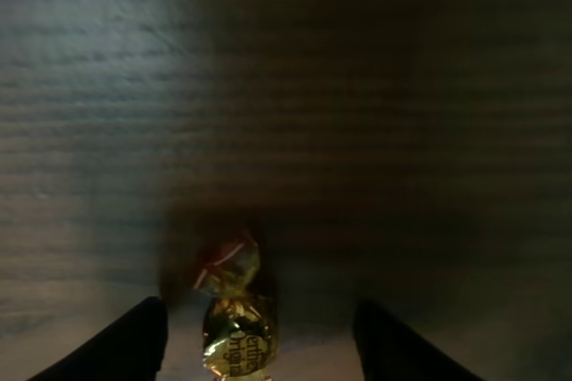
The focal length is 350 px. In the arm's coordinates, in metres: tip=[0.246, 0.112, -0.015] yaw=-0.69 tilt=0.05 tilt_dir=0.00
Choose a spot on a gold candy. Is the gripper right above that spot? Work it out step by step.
Gold candy: pixel (235, 315)
Where the gripper would land: (266, 300)
Offset right in the image ≈ -0.008 m
Offset up in the image ≈ 0.005 m (measured parallel to the ground, though from here the point appears below the landing spot)
Image right, in the arm's axes = (cos(yaw), sin(yaw)) = (cos(-0.69), sin(-0.69)) = (0.771, -0.637)
Image up, in the arm's axes = (-sin(yaw), cos(yaw)) = (0.637, 0.771)
Move = offset right × image right + offset up × image up = -0.008 × (0.771, -0.637) + 0.005 × (0.637, 0.771) = (-0.003, 0.009) m
Target = tip + move = (0.246, 0.112) + (-0.003, 0.009) = (0.243, 0.121) m
Length of the move = √((-0.003)² + 0.009²) = 0.009 m
Lined up (within 0.02 m)? 0.009 < 0.02, so yes
